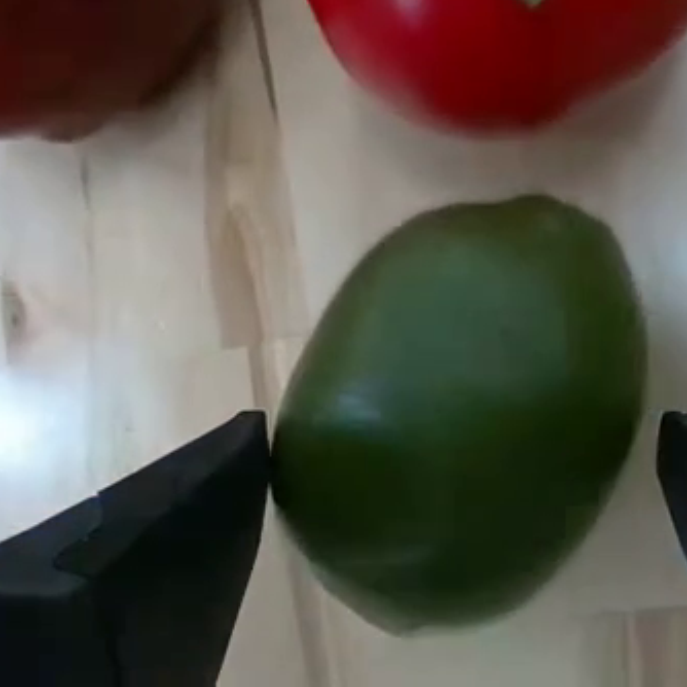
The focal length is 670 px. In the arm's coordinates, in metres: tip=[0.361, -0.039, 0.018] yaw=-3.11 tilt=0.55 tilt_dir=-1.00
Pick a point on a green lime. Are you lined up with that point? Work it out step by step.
Green lime: at (463, 410)
Where the gripper would land: (468, 438)
Error right in the picture ≈ 0.004 m
Error up in the picture ≈ 0.005 m
Picture right, in the arm's axes = (cos(yaw), sin(yaw)) = (cos(-3.11), sin(-3.11)) = (-1.000, -0.032)
Picture up, in the arm's axes = (-sin(yaw), cos(yaw)) = (0.032, -1.000)
Move = error right × picture right + error up × picture up = 0.004 × (-1.000, -0.032) + 0.005 × (0.032, -1.000) = (-0.004, -0.005) m
New position = tip + move = (0.361, -0.039) + (-0.004, -0.005) = (0.357, -0.044) m
Length of the move = √((-0.004)² + (-0.005)²) = 0.006 m
Lined up (within 0.02 m)? 0.006 < 0.02, so yes
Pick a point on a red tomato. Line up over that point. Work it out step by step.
Red tomato: at (509, 29)
Where the gripper would land: (468, 438)
Error right in the picture ≈ 0.012 m
Error up in the picture ≈ 0.055 m
Picture right, in the arm's axes = (cos(yaw), sin(yaw)) = (cos(-3.11), sin(-3.11)) = (-1.000, -0.032)
Picture up, in the arm's axes = (-sin(yaw), cos(yaw)) = (0.032, -1.000)
Move = error right × picture right + error up × picture up = 0.012 × (-1.000, -0.032) + 0.055 × (0.032, -1.000) = (-0.010, -0.055) m
New position = tip + move = (0.361, -0.039) + (-0.010, -0.055) = (0.351, -0.094) m
Length of the move = √((-0.010)² + (-0.055)²) = 0.056 m
Lined up before moving (within 0.02 m)? 0.056 ≥ 0.02, so no
